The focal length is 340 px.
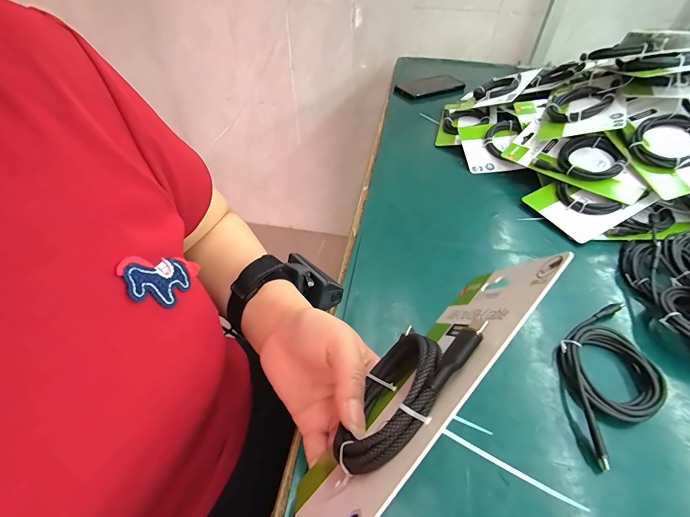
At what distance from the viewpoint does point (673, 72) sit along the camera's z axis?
449 millimetres

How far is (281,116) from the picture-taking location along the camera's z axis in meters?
1.219

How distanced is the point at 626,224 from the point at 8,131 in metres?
0.584

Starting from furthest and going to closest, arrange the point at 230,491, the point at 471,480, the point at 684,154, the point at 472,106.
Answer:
the point at 472,106 > the point at 684,154 > the point at 230,491 > the point at 471,480

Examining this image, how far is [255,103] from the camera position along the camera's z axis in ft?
3.981

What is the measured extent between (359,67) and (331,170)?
1.142 feet

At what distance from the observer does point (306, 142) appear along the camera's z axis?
124.5 centimetres

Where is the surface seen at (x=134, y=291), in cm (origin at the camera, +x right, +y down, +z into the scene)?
(-11.7, 1.8, 18.9)

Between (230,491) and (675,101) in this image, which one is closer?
(230,491)

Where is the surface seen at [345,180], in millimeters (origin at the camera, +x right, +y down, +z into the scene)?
(3, -286, 1250)

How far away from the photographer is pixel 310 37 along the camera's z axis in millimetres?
1047

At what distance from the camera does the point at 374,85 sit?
3.519ft

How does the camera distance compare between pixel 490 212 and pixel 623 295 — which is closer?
pixel 623 295

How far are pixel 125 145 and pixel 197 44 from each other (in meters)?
1.170

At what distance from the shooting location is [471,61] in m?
0.950

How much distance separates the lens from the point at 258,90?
1.184 meters

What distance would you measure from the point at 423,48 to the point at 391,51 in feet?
0.306

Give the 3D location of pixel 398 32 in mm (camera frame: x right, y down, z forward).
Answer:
(151, -645, 968)

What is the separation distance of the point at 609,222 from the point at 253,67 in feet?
3.724

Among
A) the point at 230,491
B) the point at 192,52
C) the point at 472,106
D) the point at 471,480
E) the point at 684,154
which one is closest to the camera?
the point at 471,480

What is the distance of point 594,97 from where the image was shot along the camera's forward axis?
19.49 inches

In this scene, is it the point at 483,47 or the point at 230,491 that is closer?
the point at 230,491

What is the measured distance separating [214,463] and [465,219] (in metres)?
0.521
